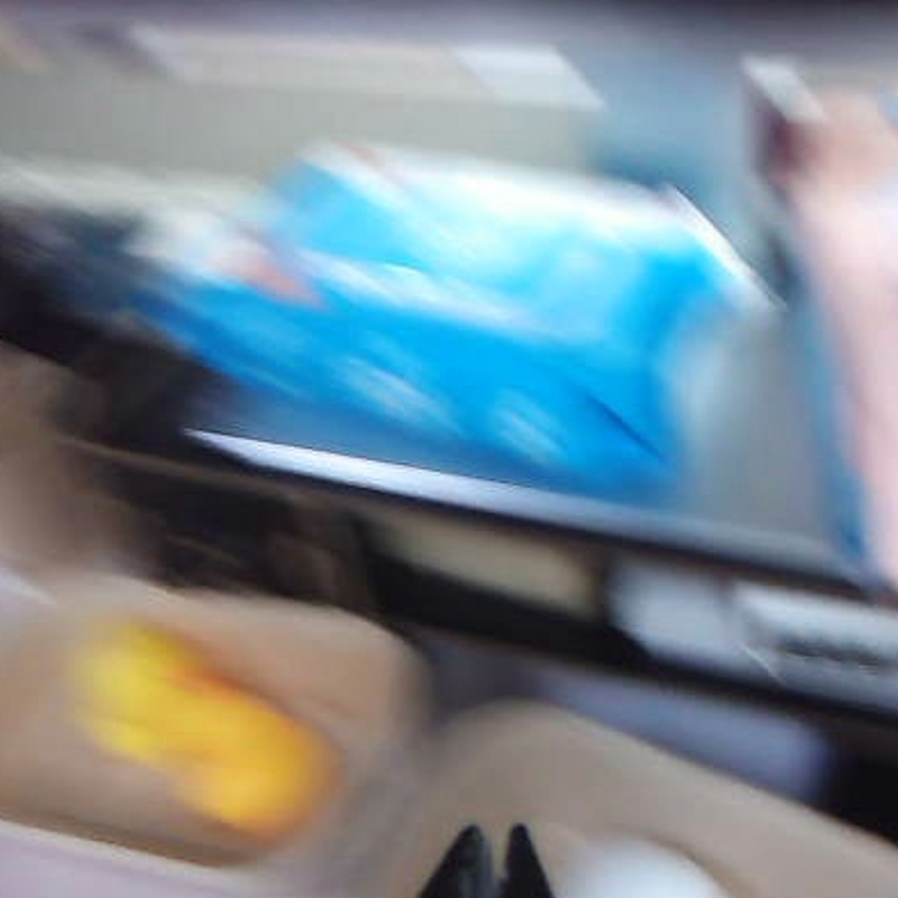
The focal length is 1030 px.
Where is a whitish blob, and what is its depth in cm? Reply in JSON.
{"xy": [630, 896], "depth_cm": 37.2}
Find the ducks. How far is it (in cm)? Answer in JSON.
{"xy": [199, 737], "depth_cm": 38.7}
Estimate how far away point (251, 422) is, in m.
0.404
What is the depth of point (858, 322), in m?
0.333
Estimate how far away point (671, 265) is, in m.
0.390
